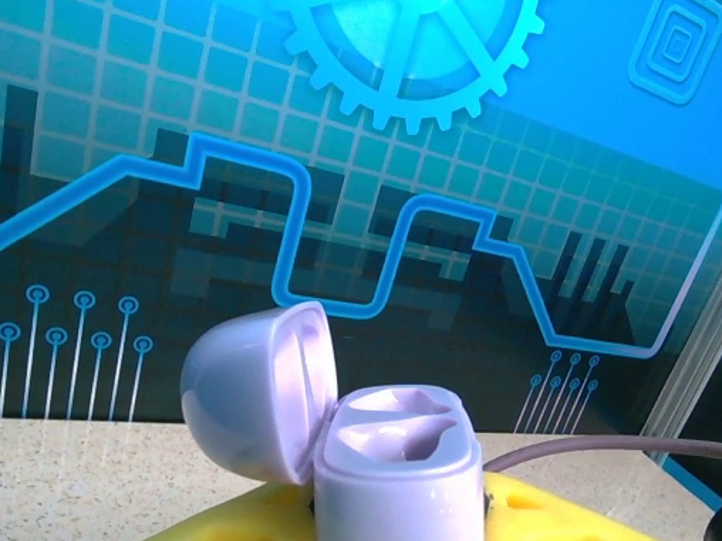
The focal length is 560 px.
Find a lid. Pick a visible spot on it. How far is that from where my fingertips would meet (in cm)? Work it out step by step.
Where the fingertips would meet: at (403, 504), depth ≈ 9.3 cm
Lid: at (259, 374), depth ≈ 6.7 cm
Ahead = object depth - fingertip depth = 6.7 - 9.3 = -2.6 cm
Right of the fingertips ≈ -1.8 cm
Down from the fingertips ≈ -2.6 cm
Distance = √(ahead² + right² + down²) = √((-2.6)² + (-1.8)² + (-2.6)²) = 4.1 cm
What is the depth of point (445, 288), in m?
0.652
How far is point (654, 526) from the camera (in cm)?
66.8
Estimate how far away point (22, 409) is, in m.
0.515
